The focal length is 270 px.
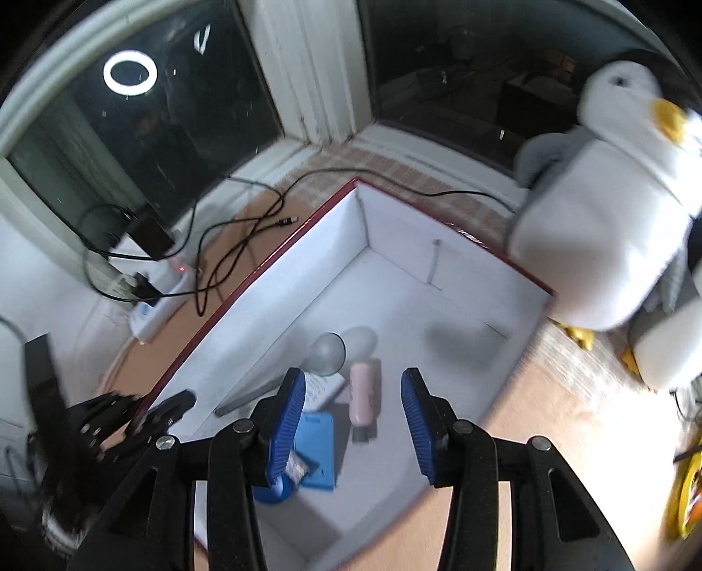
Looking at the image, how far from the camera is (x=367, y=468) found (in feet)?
0.688

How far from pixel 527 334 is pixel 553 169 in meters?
0.155

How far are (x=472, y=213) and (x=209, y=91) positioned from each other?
0.398 m

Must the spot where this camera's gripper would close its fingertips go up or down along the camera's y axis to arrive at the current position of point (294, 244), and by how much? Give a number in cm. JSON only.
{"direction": "up", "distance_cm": 8.3}

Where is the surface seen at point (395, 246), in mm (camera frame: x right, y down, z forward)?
(43, -58, 261)

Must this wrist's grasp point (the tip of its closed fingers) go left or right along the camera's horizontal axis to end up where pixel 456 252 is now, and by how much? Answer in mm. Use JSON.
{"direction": "right", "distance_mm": 81}

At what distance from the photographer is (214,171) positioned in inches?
13.61

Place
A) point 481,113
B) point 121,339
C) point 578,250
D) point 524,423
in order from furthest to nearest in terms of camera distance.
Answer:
point 121,339, point 481,113, point 524,423, point 578,250

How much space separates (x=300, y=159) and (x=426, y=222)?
30.4 centimetres

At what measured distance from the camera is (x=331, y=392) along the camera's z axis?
0.736 ft

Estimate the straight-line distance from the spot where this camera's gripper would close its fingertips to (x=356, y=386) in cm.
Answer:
10.1

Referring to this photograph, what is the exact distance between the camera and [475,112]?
25.8 centimetres

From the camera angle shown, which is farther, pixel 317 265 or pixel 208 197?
pixel 208 197

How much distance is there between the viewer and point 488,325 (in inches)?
9.63

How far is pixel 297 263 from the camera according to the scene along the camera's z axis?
0.735 ft

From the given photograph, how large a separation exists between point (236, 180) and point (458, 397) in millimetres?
422

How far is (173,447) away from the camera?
6.0 centimetres

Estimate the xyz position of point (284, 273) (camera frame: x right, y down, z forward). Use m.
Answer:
(-0.055, -0.026, 0.216)

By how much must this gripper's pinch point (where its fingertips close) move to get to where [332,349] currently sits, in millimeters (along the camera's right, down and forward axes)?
(-16, -1, 88)

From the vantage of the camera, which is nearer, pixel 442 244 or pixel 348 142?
pixel 442 244

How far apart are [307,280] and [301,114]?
0.304 metres

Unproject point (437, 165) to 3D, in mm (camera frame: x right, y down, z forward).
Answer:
(124, -202, 342)

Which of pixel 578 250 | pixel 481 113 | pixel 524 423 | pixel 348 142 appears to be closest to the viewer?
pixel 578 250

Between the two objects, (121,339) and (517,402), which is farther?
(121,339)

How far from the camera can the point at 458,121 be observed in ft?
0.953

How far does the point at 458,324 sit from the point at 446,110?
0.293m

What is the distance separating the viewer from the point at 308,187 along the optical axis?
1.205ft
